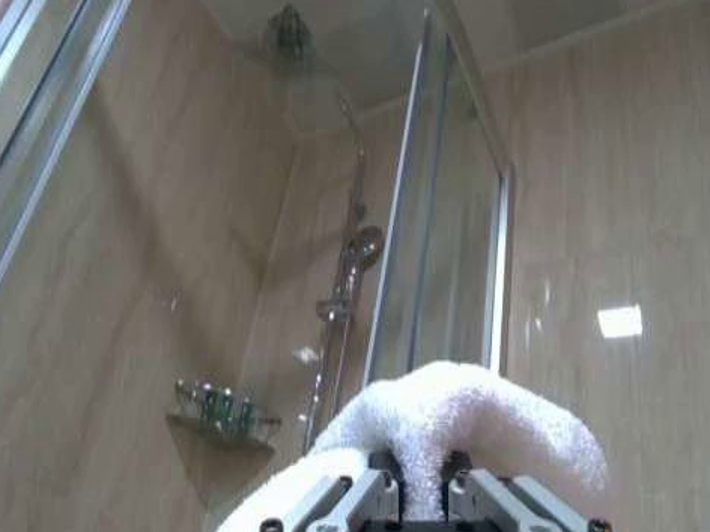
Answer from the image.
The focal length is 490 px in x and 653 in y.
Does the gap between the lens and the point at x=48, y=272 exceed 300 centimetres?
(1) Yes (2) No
(2)
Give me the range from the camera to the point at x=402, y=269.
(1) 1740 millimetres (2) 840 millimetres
(2)
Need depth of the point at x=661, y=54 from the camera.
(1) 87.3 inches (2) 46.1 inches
(2)
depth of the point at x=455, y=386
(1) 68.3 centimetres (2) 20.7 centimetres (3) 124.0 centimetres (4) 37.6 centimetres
(2)
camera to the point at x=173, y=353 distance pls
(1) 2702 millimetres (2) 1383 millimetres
(2)
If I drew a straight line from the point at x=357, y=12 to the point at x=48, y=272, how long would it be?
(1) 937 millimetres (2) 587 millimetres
(1)
